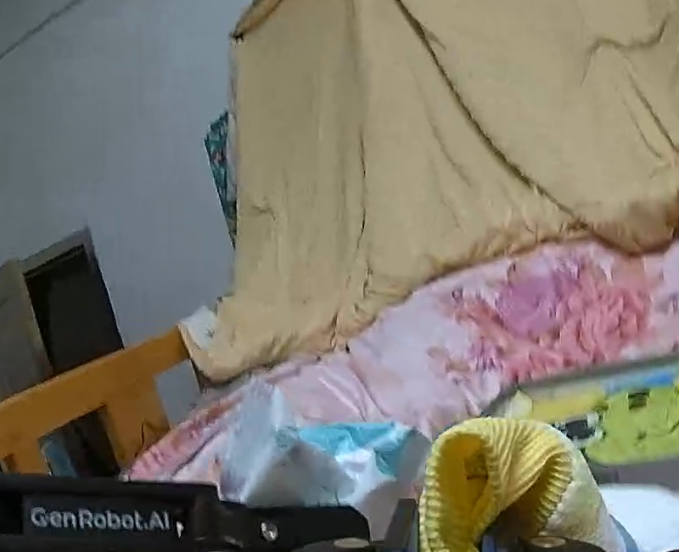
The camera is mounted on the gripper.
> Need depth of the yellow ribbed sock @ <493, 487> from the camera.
From the lens, the yellow ribbed sock @ <493, 487> is about 105 mm away.
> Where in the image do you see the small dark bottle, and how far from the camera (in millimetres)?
I can't find the small dark bottle in this picture.
